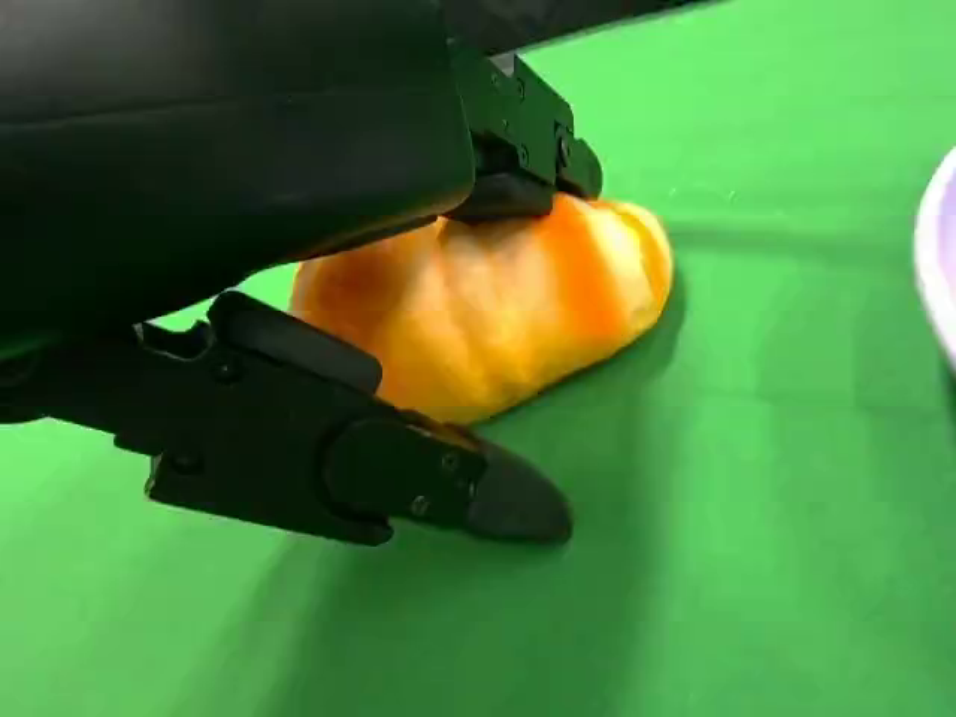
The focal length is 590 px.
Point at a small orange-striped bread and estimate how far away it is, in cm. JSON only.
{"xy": [508, 314], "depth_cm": 13.5}
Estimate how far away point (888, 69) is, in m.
0.204
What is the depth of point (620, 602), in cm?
10.3
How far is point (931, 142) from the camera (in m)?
0.163
